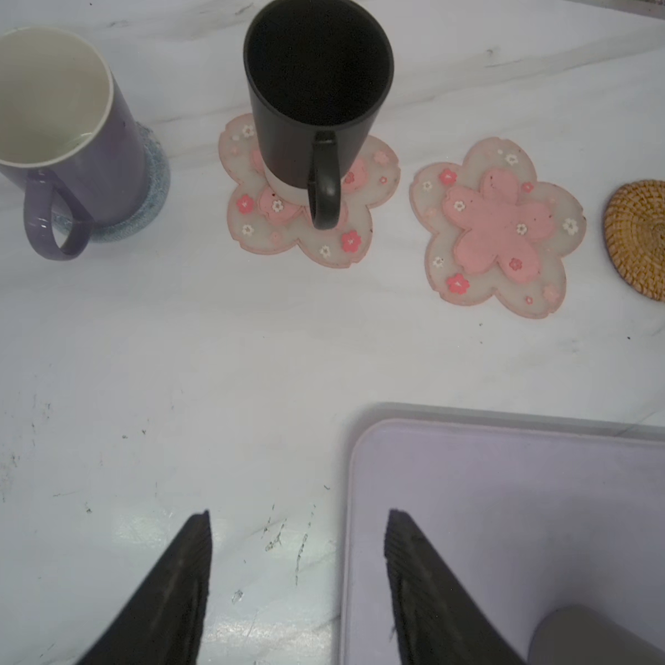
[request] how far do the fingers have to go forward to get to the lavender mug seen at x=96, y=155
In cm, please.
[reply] 17
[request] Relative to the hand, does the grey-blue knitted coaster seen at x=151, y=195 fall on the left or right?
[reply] left
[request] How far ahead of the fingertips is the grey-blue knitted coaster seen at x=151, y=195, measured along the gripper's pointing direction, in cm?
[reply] 24
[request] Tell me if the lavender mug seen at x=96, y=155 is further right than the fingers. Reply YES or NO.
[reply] NO.
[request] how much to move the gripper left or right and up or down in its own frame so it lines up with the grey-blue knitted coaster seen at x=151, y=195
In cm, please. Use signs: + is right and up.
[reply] (-12, 4)
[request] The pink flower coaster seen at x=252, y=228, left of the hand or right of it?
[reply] left
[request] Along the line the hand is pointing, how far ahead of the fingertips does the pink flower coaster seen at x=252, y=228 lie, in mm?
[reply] 239
